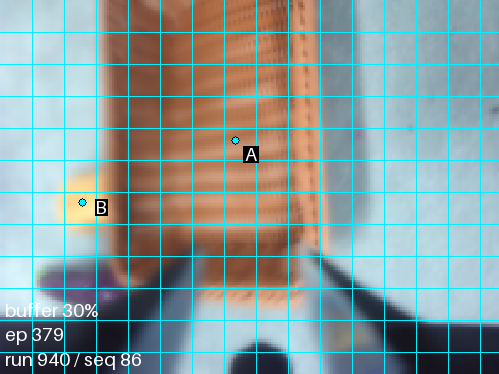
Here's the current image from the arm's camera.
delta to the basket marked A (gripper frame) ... 0.017 m left; 0.002 m up; 0.172 m forward
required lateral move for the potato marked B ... left
